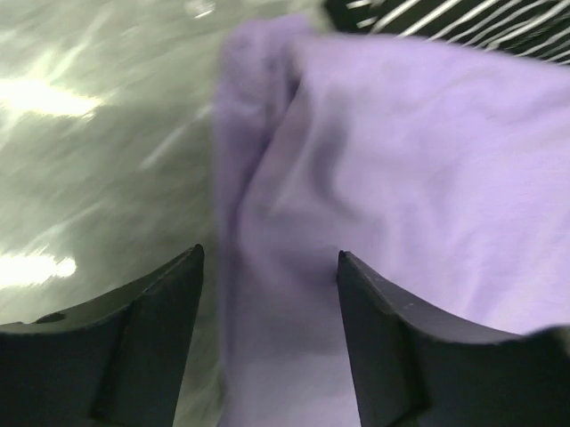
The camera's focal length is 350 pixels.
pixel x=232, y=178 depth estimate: 16 cm
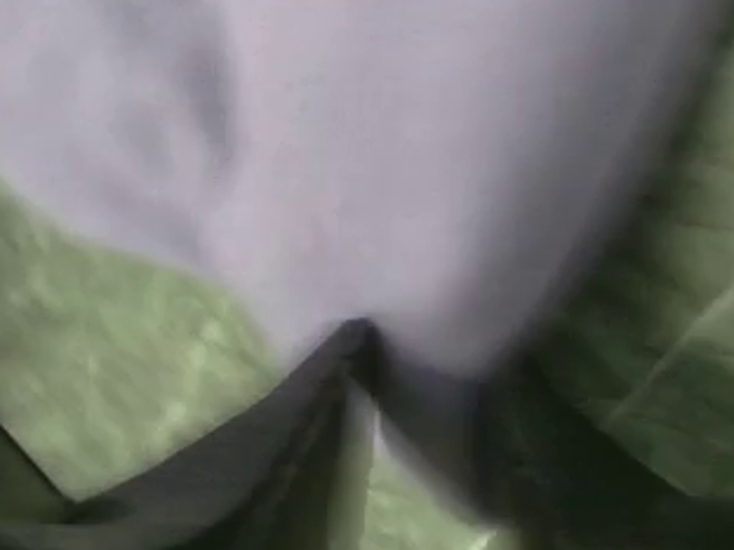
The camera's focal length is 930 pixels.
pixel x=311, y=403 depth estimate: 11 cm
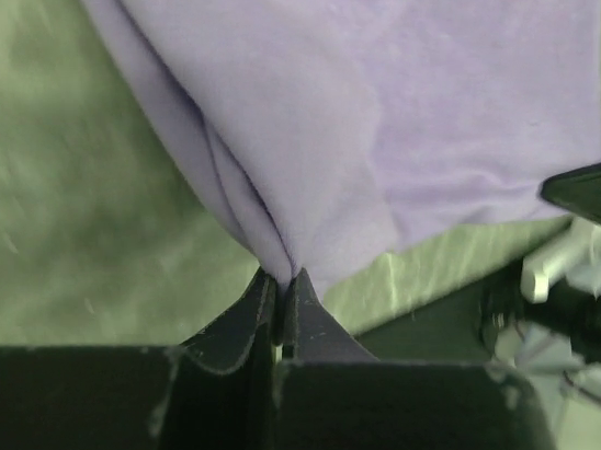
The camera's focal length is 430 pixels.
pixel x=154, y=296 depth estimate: 22 cm
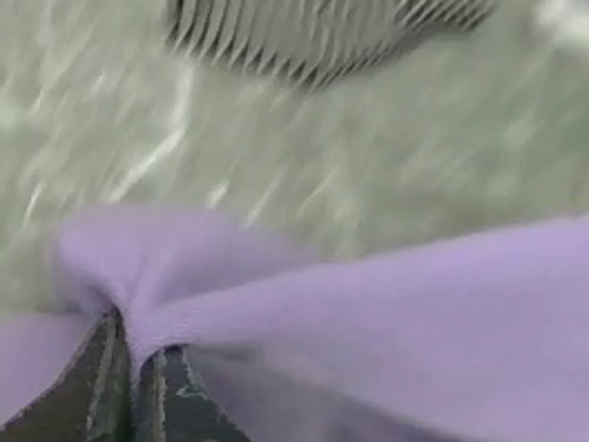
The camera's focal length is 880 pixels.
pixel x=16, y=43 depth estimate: 49 cm
